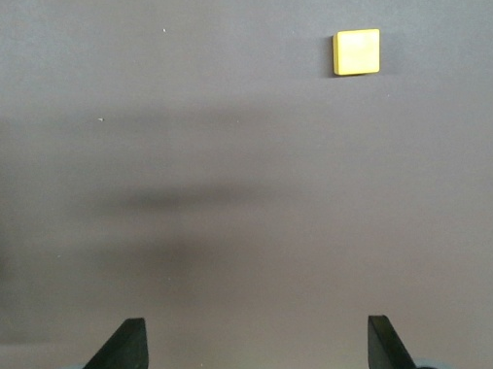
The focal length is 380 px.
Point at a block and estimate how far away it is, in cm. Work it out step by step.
Location: (356, 48)
Edge pixels: (334, 52), (378, 52)
Apparent size = 378 - 334 = 44 px
Real size ≈ 5.5 cm
Depth = focal length * real size / apparent size = 380 * 5.5 / 44 = 47.5 cm
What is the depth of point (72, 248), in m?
0.59
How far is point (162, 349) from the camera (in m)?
0.65
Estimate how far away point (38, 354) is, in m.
0.66
